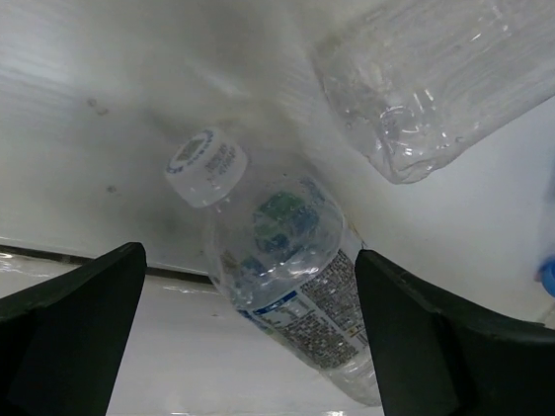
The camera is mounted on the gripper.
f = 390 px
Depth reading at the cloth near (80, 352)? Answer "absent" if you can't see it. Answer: absent
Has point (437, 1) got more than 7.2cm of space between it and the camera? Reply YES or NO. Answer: YES
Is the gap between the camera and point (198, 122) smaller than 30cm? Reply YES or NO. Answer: YES
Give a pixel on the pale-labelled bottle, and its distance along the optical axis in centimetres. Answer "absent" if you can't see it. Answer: (293, 277), 16.0cm
